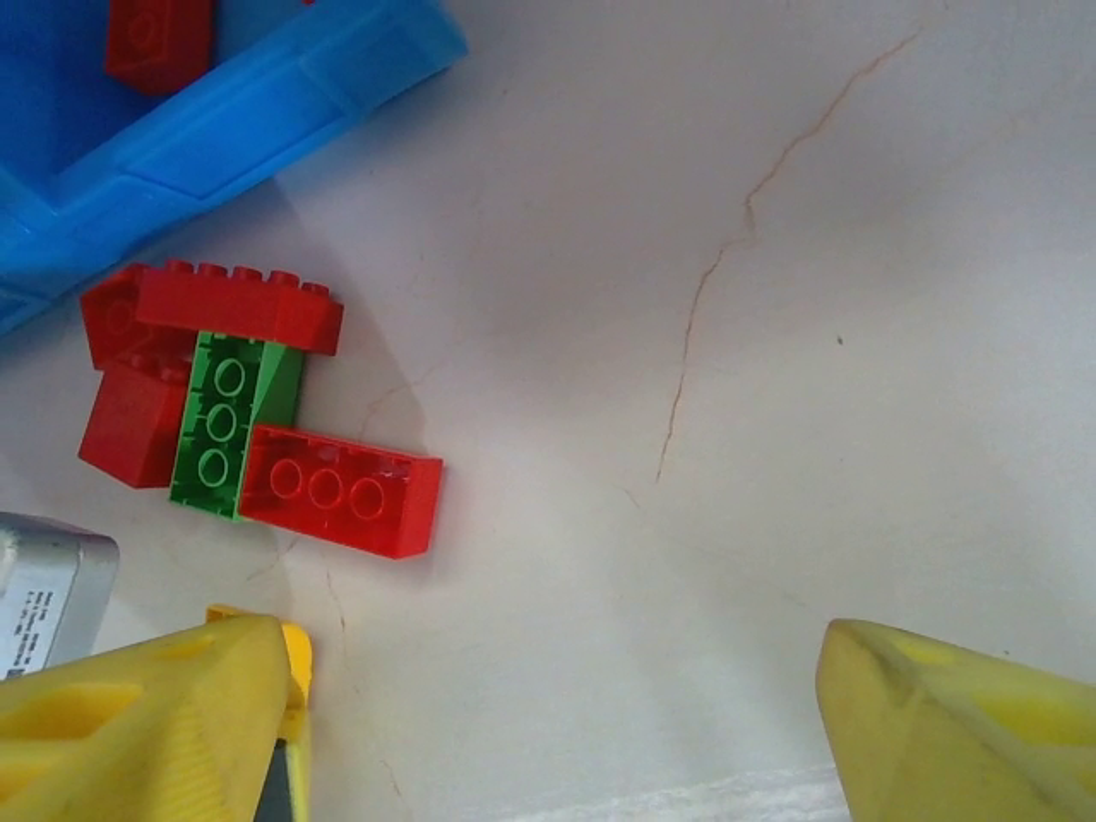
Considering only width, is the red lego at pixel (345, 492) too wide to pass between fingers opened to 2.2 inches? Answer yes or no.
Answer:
No.
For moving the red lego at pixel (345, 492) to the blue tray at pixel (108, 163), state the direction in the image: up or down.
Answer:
up
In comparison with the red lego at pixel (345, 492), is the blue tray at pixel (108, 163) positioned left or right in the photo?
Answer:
left
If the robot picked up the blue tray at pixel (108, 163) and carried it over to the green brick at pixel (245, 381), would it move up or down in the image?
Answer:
down
